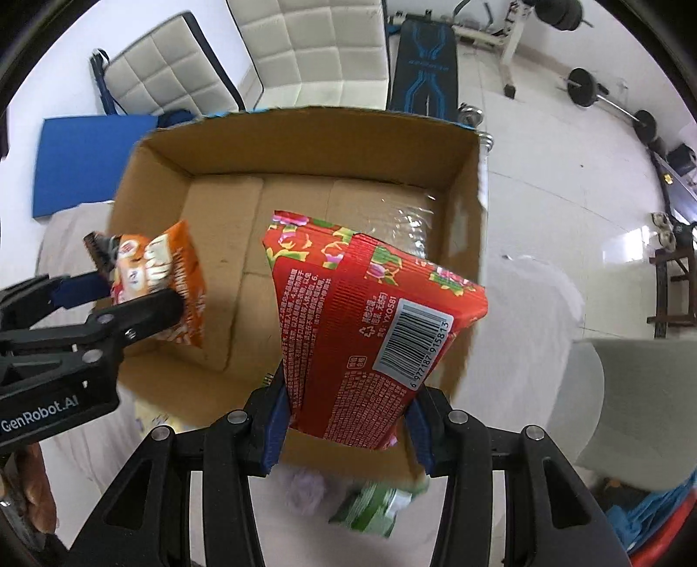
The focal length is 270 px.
am i right that the spot at pixel (168, 275) is further from camera than the spot at pixel (474, 303)
Answer in JSON. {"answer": true}
Tell me if the red packet at (366, 331) is nearer to the camera than 0.2 m. Answer in JSON. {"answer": true}
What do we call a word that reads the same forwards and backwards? A palindrome
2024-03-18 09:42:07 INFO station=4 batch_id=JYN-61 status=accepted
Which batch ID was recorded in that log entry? JYN-61
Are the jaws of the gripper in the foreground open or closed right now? They are closed around an item.
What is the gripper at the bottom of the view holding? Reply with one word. Packet
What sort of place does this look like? It looks like an indoor room with a shiny tiled floor, chairs and some exercise weights.
